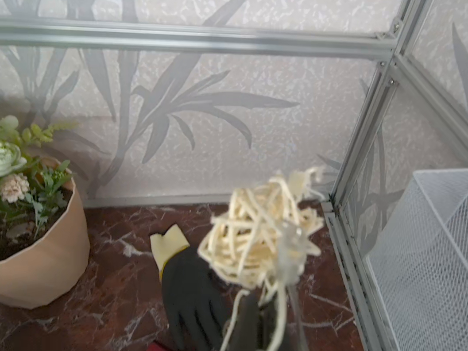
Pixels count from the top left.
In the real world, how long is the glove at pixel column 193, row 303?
Roughly 221mm
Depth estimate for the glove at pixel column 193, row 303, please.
Roughly 527mm
